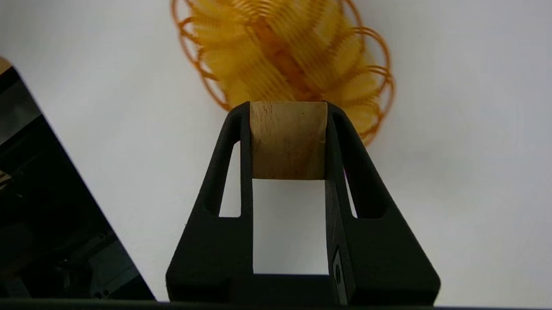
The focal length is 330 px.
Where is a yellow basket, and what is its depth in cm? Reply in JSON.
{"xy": [273, 32], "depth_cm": 27.1}
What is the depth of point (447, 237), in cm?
26.8
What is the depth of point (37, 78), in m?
0.307
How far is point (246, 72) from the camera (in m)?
0.268
